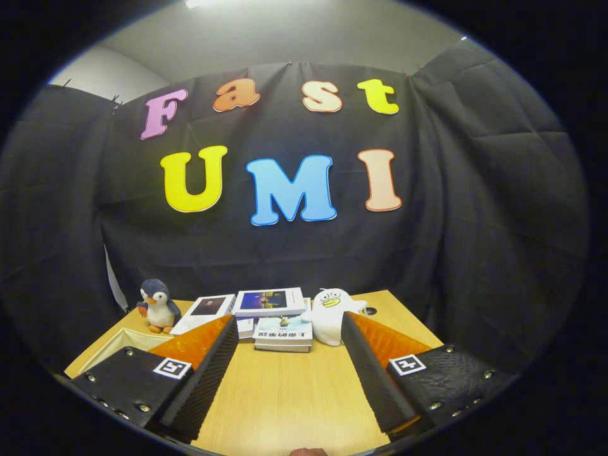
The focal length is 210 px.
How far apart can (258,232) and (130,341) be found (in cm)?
69.5

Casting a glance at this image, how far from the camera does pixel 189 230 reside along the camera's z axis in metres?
0.848

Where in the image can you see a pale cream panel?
[121, 345]

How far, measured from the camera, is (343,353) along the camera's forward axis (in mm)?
478

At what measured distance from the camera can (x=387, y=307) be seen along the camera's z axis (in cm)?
69.5

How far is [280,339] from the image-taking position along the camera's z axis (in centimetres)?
48.1

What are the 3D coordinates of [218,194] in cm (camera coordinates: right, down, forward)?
(-36.7, -16.9, 83.9)

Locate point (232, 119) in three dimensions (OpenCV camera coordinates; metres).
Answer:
(-0.313, -0.577, 0.791)

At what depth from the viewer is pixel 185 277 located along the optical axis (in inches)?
34.42

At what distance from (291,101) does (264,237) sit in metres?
0.737

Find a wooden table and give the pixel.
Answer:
[283,398]

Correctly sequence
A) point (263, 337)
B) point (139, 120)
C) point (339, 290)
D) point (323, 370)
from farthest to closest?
point (139, 120) → point (339, 290) → point (263, 337) → point (323, 370)

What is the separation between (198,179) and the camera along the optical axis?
2.697ft

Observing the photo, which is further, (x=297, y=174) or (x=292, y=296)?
(x=297, y=174)

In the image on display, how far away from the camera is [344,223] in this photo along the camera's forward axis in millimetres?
890

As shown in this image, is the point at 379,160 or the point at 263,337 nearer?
the point at 263,337

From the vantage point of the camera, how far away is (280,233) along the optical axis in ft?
2.903

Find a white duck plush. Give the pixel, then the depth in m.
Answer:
(330, 313), 0.538 m

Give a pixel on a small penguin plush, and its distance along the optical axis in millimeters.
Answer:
(159, 307), 527 millimeters

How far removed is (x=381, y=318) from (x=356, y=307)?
17.4cm

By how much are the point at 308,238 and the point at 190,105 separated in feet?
3.185
